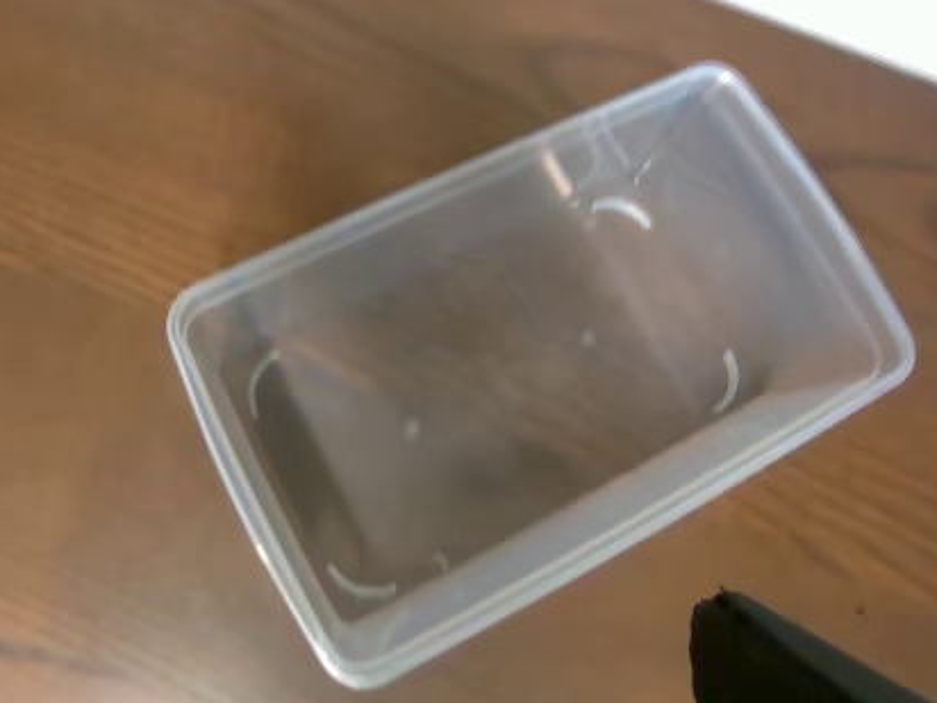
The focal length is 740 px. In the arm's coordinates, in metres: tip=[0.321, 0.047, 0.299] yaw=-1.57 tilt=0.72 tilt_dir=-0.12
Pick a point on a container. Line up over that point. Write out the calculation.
Container: pixel (512, 365)
Going straight down, the gripper lands at: (304, 582)
Offset right in the picture ≈ 0.121 m
Offset up in the picture ≈ 0.121 m
Picture right, in the arm's axes = (cos(yaw), sin(yaw)) = (cos(-1.57), sin(-1.57)) = (0.001, -1.000)
Picture up, in the arm's axes = (-sin(yaw), cos(yaw)) = (1.000, 0.001)
Move = offset right · picture right + offset up · picture up = 0.121 · (0.001, -1.000) + 0.121 · (1.000, 0.001) = (0.121, -0.121) m
Target = tip + move = (0.321, 0.047) + (0.121, -0.121) = (0.442, -0.074) m
Distance to move = √(0.121² + (-0.121)²) = 0.171 m
Lined up before moving (within 0.02 m)? 0.171 ≥ 0.02, so no
